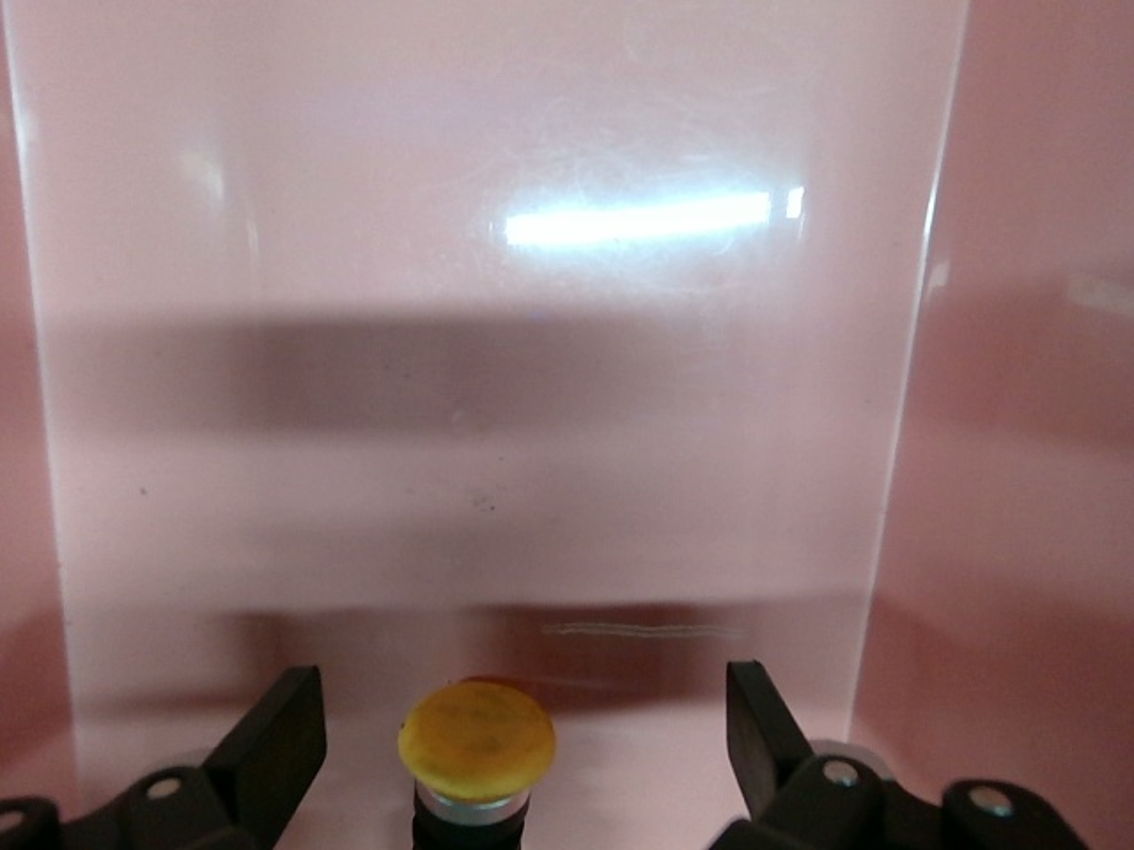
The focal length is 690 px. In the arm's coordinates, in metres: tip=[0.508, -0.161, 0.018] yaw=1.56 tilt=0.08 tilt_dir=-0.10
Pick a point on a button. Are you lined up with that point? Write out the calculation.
Button: at (475, 748)
Going straight down, the gripper lands at: (531, 629)
Gap right in the picture ≈ -0.012 m
Gap up in the picture ≈ -0.016 m
Picture right, in the arm's axes = (cos(yaw), sin(yaw)) = (cos(1.56), sin(1.56)) = (0.011, 1.000)
Picture up, in the arm's axes = (-sin(yaw), cos(yaw)) = (-1.000, 0.011)
Move = gap right × picture right + gap up × picture up = -0.012 × (0.011, 1.000) + (-0.016) × (-1.000, 0.011) = (0.016, -0.012) m
New position = tip + move = (0.508, -0.161) + (0.016, -0.012) = (0.524, -0.173) m
Length of the move = √(0.016² + (-0.012)²) = 0.02000 m
Lined up (within 0.02 m)? 0.02000 ≥ 0.02, so no
